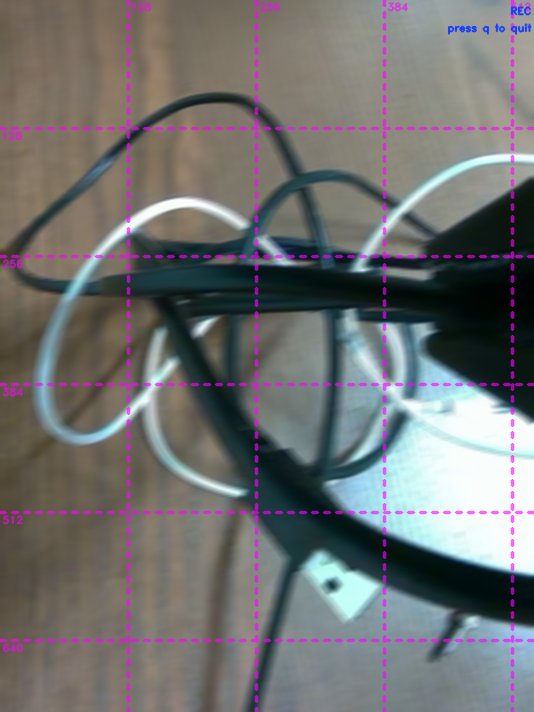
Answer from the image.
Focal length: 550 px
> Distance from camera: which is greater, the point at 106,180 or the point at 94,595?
the point at 106,180
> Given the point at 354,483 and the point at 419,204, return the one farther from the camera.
the point at 419,204
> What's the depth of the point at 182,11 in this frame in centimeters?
30.6 cm
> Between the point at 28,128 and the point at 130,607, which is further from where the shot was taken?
the point at 28,128
